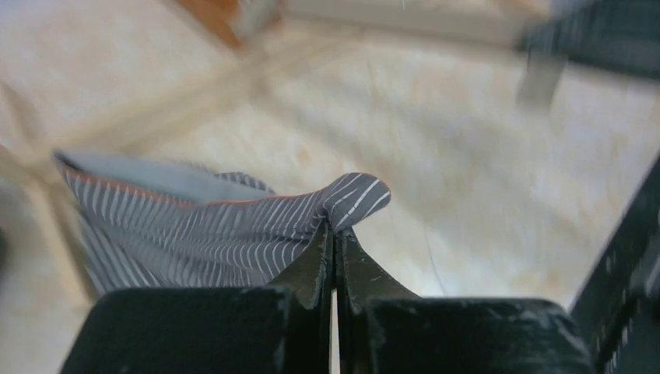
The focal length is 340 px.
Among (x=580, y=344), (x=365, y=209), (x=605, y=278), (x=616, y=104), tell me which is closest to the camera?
(x=580, y=344)

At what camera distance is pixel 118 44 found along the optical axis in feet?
1.328

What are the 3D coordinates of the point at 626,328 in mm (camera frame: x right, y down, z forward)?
(251, 122, 287)

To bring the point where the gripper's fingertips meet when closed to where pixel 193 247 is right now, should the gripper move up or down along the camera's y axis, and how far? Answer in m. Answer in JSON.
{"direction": "down", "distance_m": 0.032}

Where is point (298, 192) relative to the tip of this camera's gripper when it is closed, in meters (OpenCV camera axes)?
(-0.036, -0.014, 0.178)

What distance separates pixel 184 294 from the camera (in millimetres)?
34

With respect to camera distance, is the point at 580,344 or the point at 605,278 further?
the point at 605,278

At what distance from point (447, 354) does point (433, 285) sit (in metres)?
0.284

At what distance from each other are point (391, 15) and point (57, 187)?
0.323 m

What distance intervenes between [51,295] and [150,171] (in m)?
0.128

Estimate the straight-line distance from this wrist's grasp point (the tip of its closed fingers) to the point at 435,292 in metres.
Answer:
0.182

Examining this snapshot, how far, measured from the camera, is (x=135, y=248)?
11.36 inches

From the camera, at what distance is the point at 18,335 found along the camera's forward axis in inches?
10.37

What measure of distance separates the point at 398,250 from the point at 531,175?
0.545 feet

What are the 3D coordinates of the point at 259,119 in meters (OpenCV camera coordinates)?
(-0.082, -0.073, 0.363)

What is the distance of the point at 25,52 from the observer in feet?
1.289

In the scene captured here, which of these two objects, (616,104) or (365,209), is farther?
(616,104)

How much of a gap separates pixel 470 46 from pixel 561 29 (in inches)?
1.99

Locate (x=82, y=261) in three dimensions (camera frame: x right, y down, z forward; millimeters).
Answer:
(-209, 61, 275)

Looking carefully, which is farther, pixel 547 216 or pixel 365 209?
pixel 547 216

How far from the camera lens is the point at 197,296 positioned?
1.32 inches

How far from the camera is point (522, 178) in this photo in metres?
0.345

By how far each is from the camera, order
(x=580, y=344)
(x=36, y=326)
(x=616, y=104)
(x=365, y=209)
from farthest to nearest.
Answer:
(x=616, y=104), (x=36, y=326), (x=365, y=209), (x=580, y=344)

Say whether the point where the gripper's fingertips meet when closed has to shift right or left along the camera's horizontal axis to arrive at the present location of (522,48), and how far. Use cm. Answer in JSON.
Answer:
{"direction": "right", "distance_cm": 11.4}

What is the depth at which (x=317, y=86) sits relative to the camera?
1.266 feet

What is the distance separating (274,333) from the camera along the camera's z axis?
3.1 cm

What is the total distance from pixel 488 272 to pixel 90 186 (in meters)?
0.361
